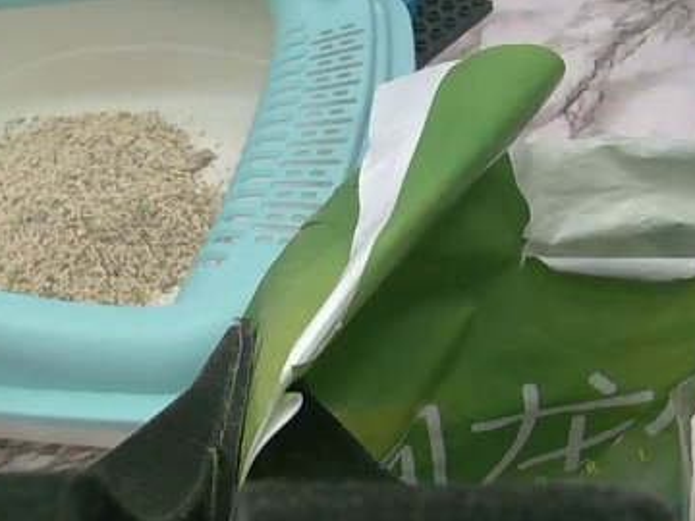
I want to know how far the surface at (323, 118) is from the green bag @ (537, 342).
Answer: 23.8 cm.
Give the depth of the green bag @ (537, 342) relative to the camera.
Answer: 16.8 cm.
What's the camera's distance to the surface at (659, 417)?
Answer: 18.9 cm.
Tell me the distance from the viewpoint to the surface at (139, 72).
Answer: 57.0 cm.
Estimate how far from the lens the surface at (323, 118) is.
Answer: 38.2 cm.
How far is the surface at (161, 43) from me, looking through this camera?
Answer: 54.5 cm.
